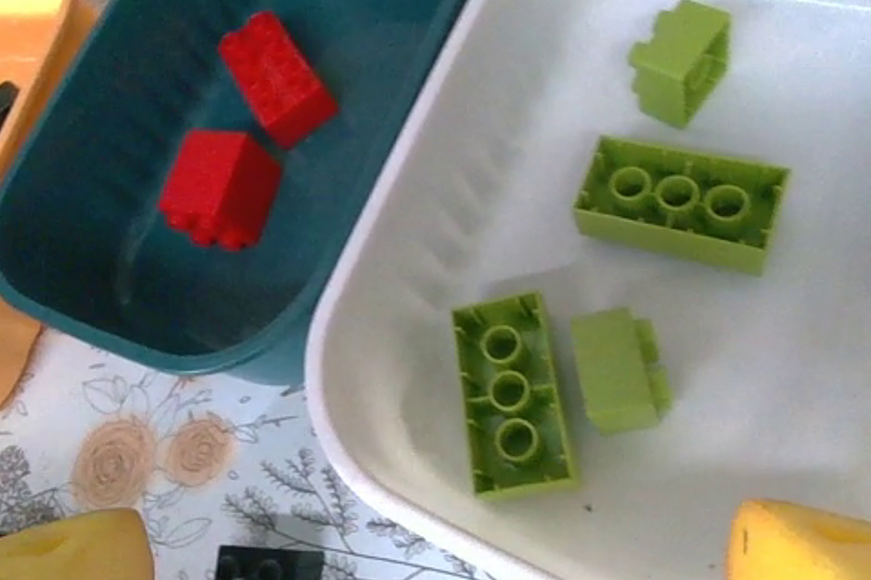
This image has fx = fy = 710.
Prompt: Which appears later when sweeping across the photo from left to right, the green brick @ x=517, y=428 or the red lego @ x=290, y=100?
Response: The green brick.

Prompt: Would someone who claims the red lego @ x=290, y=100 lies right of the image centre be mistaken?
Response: Yes.

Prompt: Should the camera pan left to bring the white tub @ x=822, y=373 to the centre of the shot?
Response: No.

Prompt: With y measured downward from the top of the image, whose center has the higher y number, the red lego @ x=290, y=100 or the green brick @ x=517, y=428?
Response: The green brick.

